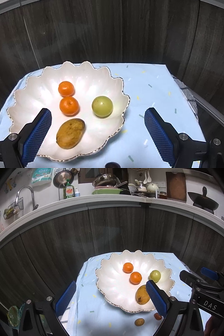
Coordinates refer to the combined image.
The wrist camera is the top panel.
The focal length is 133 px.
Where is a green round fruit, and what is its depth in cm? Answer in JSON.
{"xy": [102, 106], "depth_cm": 28.1}
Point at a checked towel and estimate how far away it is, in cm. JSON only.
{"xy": [187, 96], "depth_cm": 32.1}
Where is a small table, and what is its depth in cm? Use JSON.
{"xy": [151, 88], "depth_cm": 36.9}
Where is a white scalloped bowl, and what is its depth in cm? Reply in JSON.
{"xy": [31, 92], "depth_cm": 33.6}
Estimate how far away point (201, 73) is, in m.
0.335
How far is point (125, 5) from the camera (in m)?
0.557
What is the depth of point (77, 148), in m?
0.233
